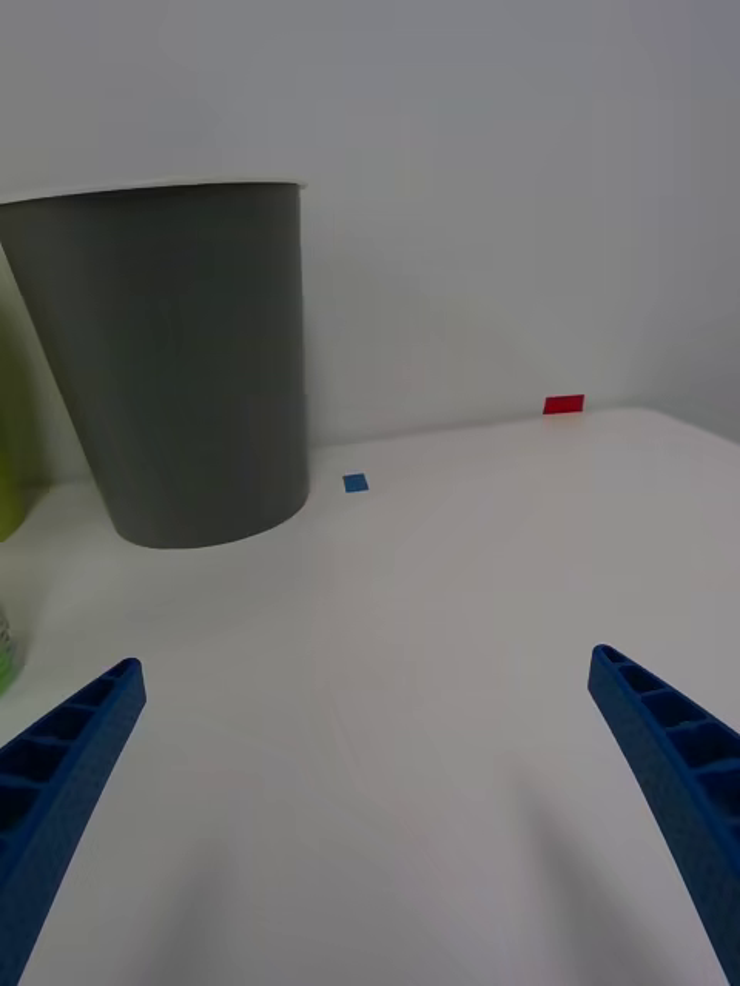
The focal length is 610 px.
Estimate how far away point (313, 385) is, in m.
0.586
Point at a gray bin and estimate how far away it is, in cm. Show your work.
Pixel: (178, 350)
Edges: (148, 188), (160, 547)
Size in the image = √((160 − 148)² + (547 − 188)²) = 359 px
True size ≈ 23.0 cm
Depth = focal length × true size / size in the image = 610 × 23.0 / 359 = 39.1 cm
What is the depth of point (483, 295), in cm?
58.0
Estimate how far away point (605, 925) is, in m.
0.181
